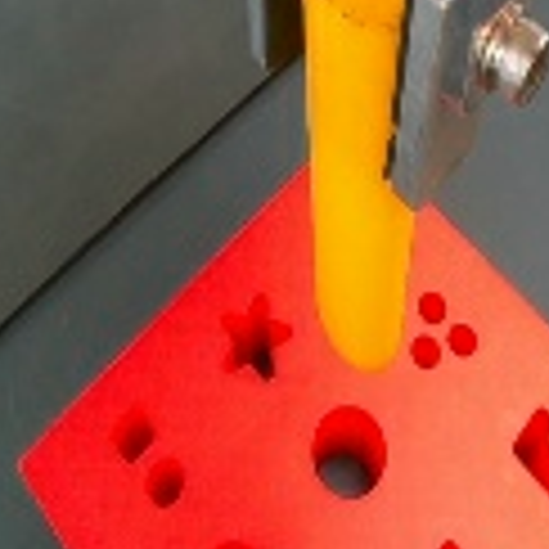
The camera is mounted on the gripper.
> Which object has the greater depth, the spot at x=105, y=83 or the spot at x=200, y=542?
the spot at x=105, y=83
> Which object has the greater depth, the spot at x=263, y=137 or the spot at x=213, y=384?
the spot at x=263, y=137
> Which object has the greater depth, the spot at x=204, y=474 or the spot at x=546, y=159?
the spot at x=546, y=159
